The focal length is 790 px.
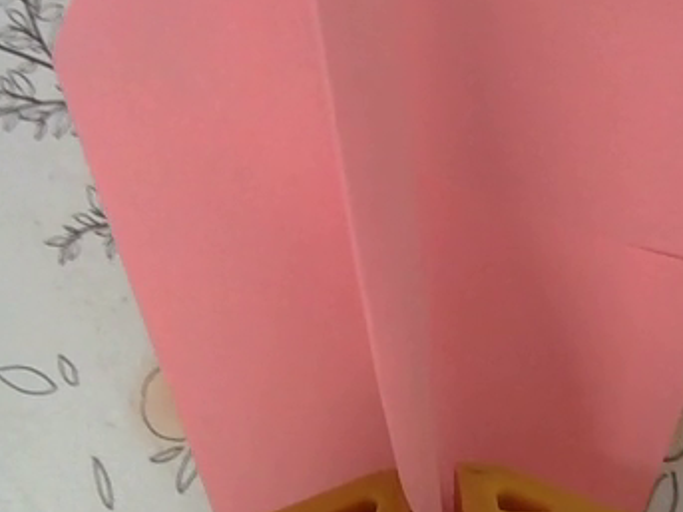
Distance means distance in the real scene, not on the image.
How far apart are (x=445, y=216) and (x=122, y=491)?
0.06m

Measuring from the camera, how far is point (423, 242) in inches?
3.92

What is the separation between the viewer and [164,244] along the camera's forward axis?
0.11 meters

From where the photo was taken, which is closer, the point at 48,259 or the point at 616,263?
the point at 616,263

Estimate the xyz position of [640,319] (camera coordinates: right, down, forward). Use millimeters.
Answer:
(37, 8, 93)

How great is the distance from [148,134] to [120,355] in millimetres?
30

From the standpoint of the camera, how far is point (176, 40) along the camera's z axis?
113 mm

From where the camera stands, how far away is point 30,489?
11.0cm

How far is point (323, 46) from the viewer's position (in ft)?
0.35

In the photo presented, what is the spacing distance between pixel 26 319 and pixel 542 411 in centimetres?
7.1

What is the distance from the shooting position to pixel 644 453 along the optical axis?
3.60 inches

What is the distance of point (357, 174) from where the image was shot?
10.3 cm

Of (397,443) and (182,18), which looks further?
(182,18)

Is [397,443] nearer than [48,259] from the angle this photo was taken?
Yes

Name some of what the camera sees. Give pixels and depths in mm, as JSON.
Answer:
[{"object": "paper", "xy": [490, 44], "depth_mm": 101}]

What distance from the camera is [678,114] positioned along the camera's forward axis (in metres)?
0.10

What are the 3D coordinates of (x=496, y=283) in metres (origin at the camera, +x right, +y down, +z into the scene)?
(0.019, 0.003, 0.097)

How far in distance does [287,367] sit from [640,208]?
49mm
